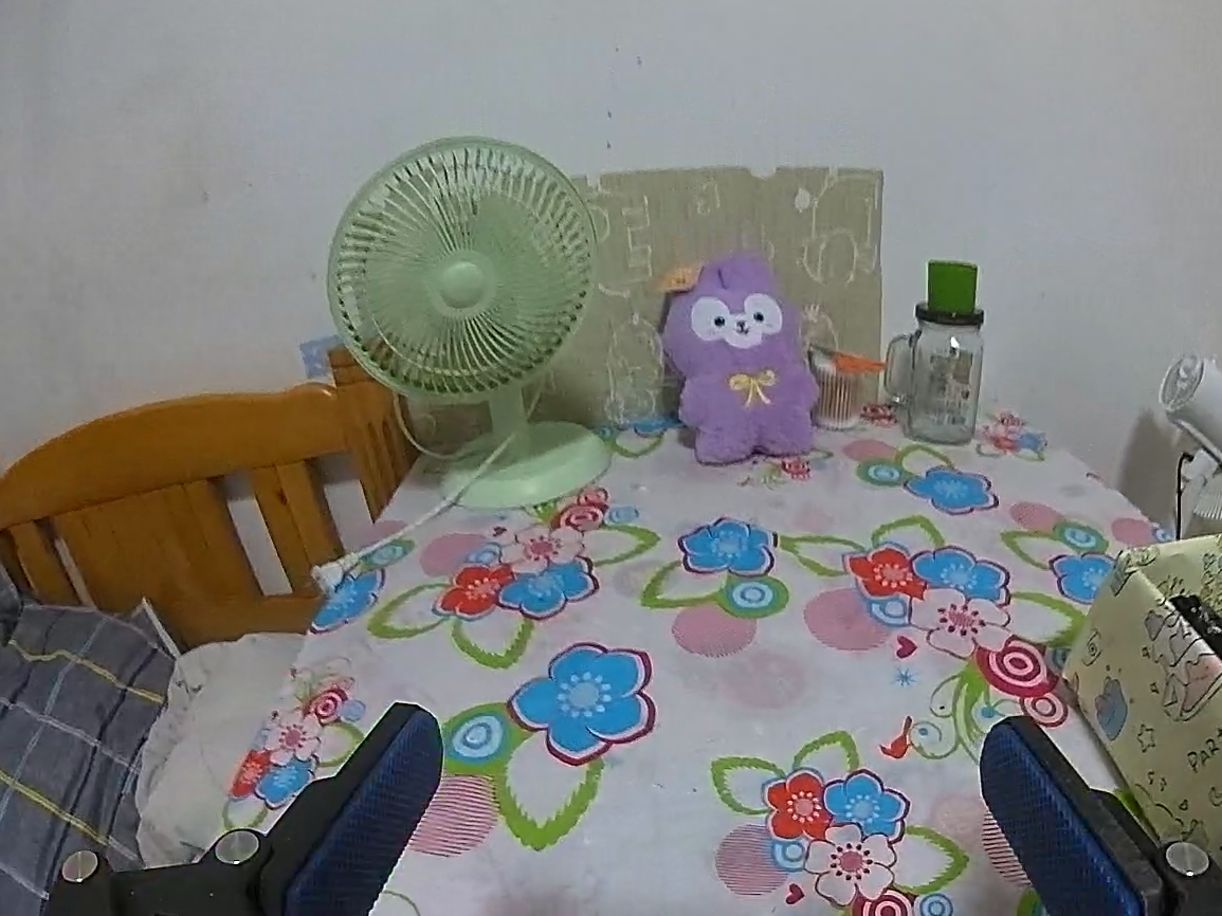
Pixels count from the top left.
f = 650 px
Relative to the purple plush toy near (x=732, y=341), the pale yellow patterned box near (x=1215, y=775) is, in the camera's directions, 18.9 cm to the right, 28.0 cm down and 40.9 cm back.
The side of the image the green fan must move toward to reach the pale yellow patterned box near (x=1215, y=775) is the right.
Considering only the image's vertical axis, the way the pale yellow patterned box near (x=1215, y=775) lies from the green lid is down.
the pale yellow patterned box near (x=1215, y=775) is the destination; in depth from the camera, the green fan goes closer
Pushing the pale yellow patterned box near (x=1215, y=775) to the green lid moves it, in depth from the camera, farther
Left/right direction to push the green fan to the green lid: right.
